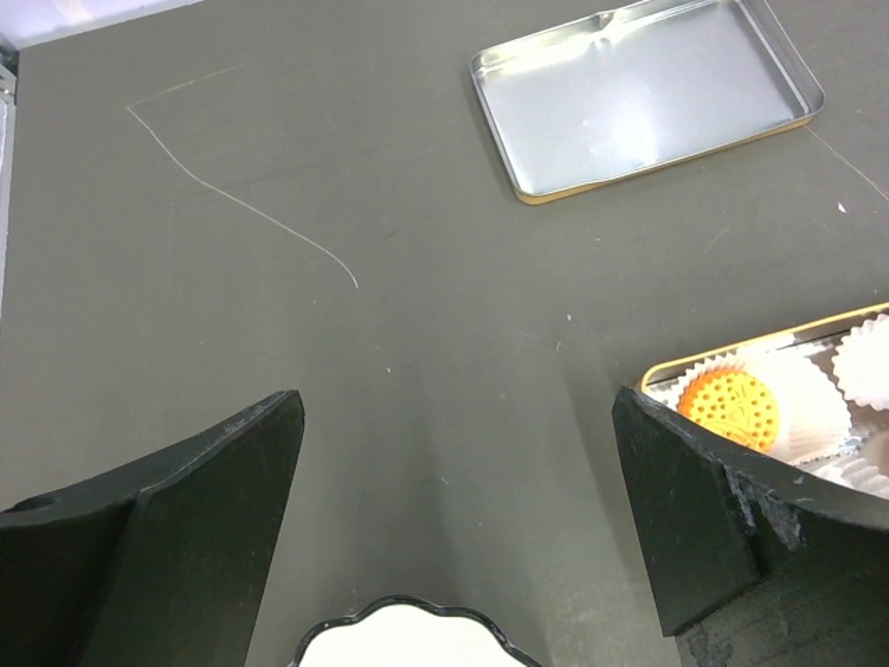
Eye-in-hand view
Operator: left shift needed to align gripper with the orange cookie near x=727, y=402?
Robot: no
Operator: Question for the scene: gripper goes 0.02 m ahead in its facing direction — is the orange cookie near x=727, y=402 still beyond it?
Robot: yes
